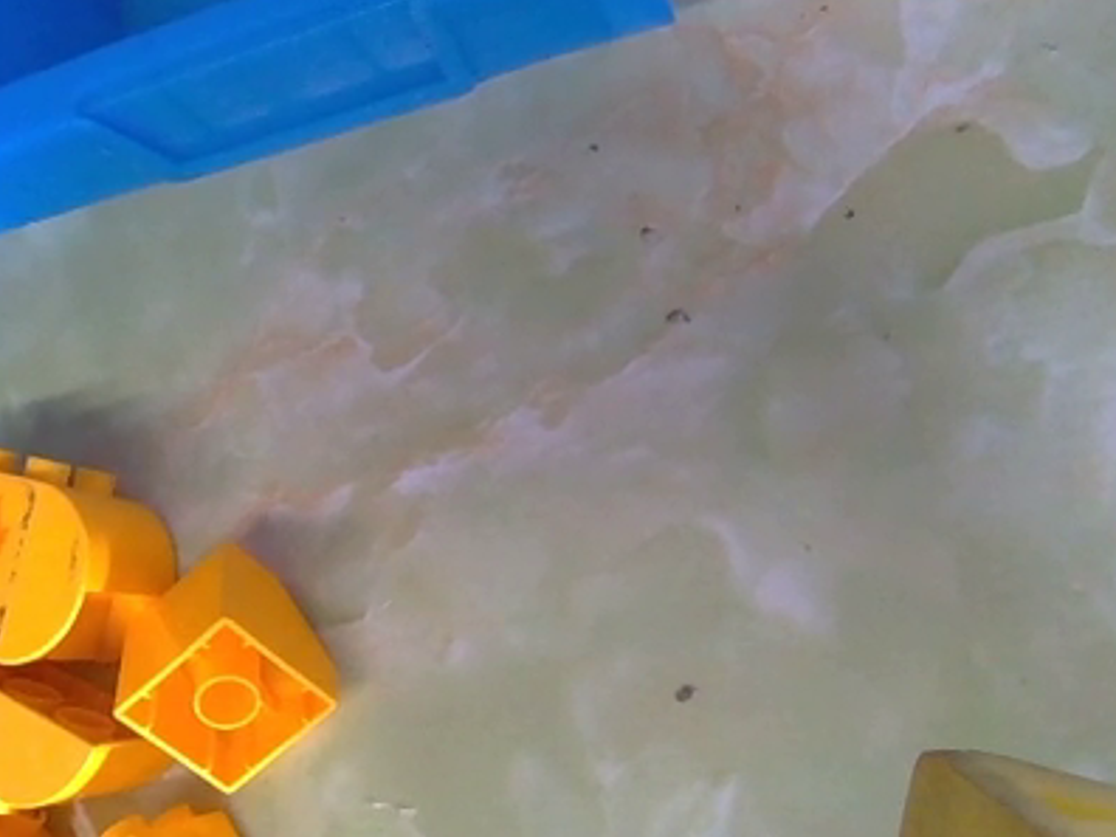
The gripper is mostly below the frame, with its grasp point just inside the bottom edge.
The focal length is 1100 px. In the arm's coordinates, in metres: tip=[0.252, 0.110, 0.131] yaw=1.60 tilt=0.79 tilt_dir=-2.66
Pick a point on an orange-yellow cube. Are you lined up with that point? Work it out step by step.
Orange-yellow cube: at (224, 683)
Spot straight below the gripper: (710, 738)
Gap right in the image ≈ -0.090 m
Gap up in the image ≈ 0.012 m
Image right, in the arm's axes = (cos(yaw), sin(yaw)) = (cos(1.60), sin(1.60)) = (-0.029, 1.000)
Image up, in the arm's axes = (-sin(yaw), cos(yaw)) = (-1.000, -0.029)
Move = gap right · image right + gap up · image up = -0.090 · (-0.029, 1.000) + 0.012 · (-1.000, -0.029) = (-0.009, -0.090) m
Goal = tip + move = (0.252, 0.110) + (-0.009, -0.090) = (0.243, 0.020) m
Length of the move = √((-0.009)² + (-0.090)²) = 0.090 m
Lined up (within 0.02 m)? 0.090 ≥ 0.02, so no
